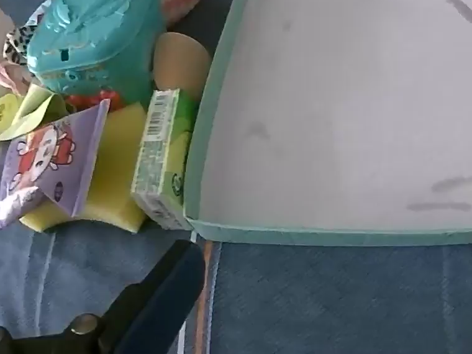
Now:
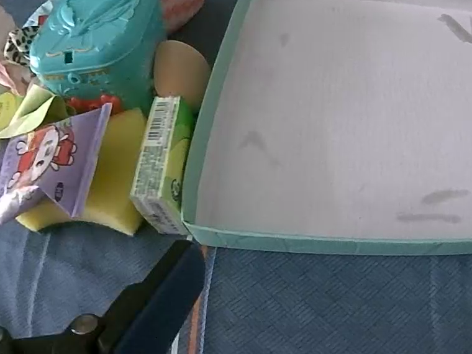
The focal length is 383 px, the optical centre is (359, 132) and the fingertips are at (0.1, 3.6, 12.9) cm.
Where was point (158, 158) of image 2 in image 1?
[157, 152]
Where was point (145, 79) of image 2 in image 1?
[144, 73]
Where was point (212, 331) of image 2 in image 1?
[219, 328]
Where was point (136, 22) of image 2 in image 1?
[132, 15]
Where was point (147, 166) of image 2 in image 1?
[147, 162]
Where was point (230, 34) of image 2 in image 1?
[231, 23]
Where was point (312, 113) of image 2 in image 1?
[317, 101]
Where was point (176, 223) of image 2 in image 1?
[179, 219]
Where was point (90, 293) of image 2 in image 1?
[96, 292]
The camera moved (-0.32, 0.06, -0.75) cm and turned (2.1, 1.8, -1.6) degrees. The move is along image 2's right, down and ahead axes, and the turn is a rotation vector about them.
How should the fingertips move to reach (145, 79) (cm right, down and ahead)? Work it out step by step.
Same point in image 1: (144, 73)
Lens distortion: significant, but it mostly cancels in the depth
Corrected for the turn = (144, 73) rotated by (-2.1, -1.8, 1.6) degrees = (131, 80)
Disparity in x = 131 - 145 = -14 px
Pixels from centre = 131 - 359 = -228 px
Depth = (focal length * move right - pixels from centre * move ahead) / disparity = (383 * (-0.32) - (-228) * (-0.75)) / (-14) = (-122.56 - 171) / (-14) = -293.56 / (-14) = 21.0 cm
Right of the camera: about -13.4 cm
Down from the camera: about -3.3 cm
Offset = (right, down, depth) - fingertips = (-13.4, -3.3, 21.0) - (0.1, 3.6, 12.9) = (-13.5, -6.9, 8.1) cm
Between the fingers? no
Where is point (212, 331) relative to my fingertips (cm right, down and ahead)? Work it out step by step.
Same point in image 1: (219, 328)
Lens distortion: significant, but it mostly cancels in the depth
Corrected for the turn = (219, 328) rotated by (-2.1, -1.8, 1.6) degrees = (196, 344)
Disparity in x = 196 - 212 = -16 px
Pixels from centre = 196 - 359 = -163 px
Depth = (focal length * move right - pixels from centre * move ahead) / disparity = (383 * (-0.32) - (-163) * (-0.75)) / (-16) = (-122.56 - 122.25) / (-16) = -244.81 / (-16) = 15.3 cm
Right of the camera: about -6.9 cm
Down from the camera: about 9.3 cm
Offset = (right, down, depth) - fingertips = (-6.9, 9.3, 15.3) - (0.1, 3.6, 12.9) = (-7.0, 5.7, 2.4) cm
Between the fingers? no
